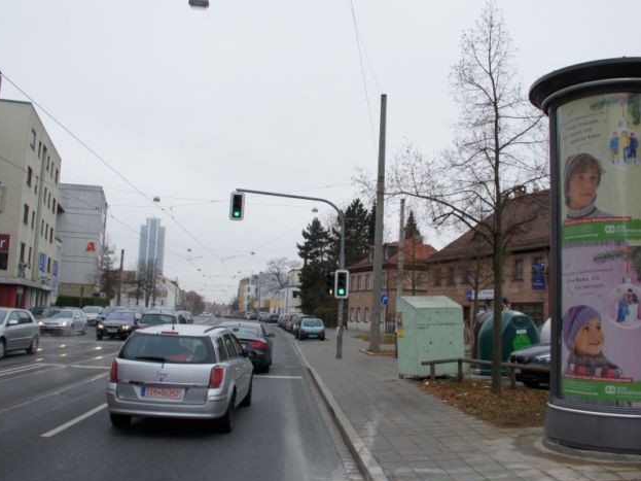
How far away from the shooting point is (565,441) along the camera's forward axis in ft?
23.7

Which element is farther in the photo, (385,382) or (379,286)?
(379,286)

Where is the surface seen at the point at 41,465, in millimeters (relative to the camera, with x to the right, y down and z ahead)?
(-2949, 2373, 6501)

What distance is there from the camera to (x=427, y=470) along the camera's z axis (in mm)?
6526

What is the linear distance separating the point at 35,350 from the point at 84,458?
651 inches

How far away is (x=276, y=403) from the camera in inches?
484

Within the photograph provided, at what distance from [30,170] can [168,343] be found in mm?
39333

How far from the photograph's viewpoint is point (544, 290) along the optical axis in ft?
115

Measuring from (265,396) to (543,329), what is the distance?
9204 mm

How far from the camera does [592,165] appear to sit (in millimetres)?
7440

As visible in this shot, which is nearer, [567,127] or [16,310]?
[567,127]

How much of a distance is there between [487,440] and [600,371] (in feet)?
5.82

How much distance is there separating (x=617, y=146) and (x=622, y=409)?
3.03m

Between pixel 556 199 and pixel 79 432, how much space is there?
23.0ft

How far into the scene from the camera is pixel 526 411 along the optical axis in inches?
405

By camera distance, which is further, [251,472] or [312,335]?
[312,335]

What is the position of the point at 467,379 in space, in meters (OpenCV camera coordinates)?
(3.65, 3.45, 15.31)

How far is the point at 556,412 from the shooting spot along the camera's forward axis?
24.3 ft

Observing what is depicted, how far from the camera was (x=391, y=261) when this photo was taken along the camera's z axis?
57089 millimetres

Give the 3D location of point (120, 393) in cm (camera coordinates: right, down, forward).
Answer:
(-269, 207, 828)

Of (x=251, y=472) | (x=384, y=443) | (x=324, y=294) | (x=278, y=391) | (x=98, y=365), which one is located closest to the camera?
(x=251, y=472)

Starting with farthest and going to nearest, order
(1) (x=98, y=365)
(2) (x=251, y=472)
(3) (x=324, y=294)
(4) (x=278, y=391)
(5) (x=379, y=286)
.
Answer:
(3) (x=324, y=294), (5) (x=379, y=286), (1) (x=98, y=365), (4) (x=278, y=391), (2) (x=251, y=472)

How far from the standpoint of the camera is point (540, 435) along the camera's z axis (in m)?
8.31
